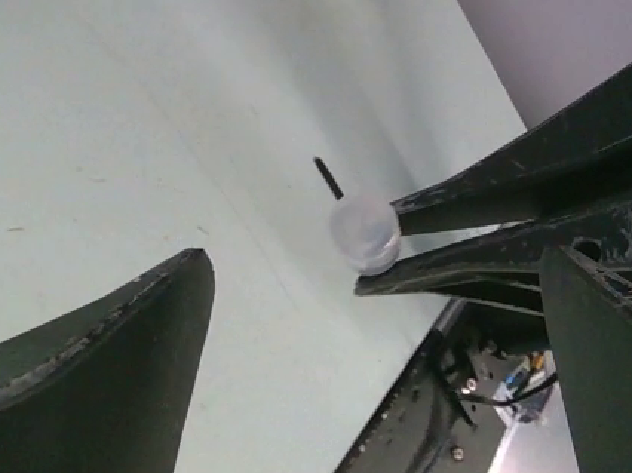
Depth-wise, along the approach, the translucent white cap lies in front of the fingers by 4cm.
